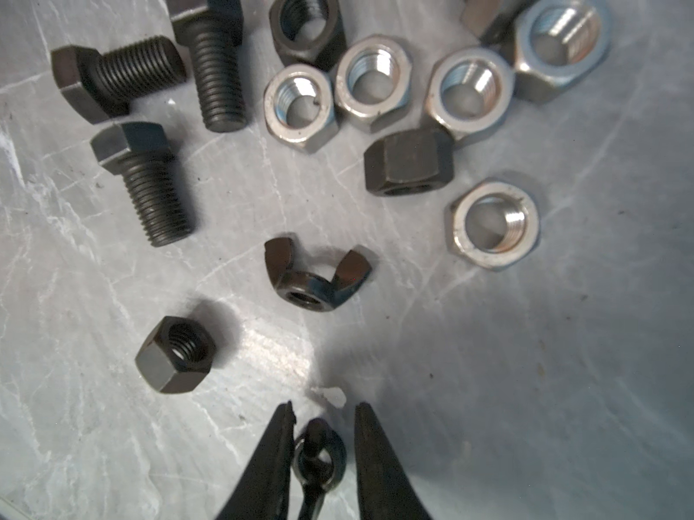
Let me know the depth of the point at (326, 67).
That's 10.0 centimeters.
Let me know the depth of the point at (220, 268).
That's 11.5 centimeters.
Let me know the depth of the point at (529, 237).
That's 8.9 centimeters.
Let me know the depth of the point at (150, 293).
That's 11.9 centimeters.
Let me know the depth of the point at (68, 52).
That's 9.2 centimeters.
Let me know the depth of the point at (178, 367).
That's 9.5 centimeters.
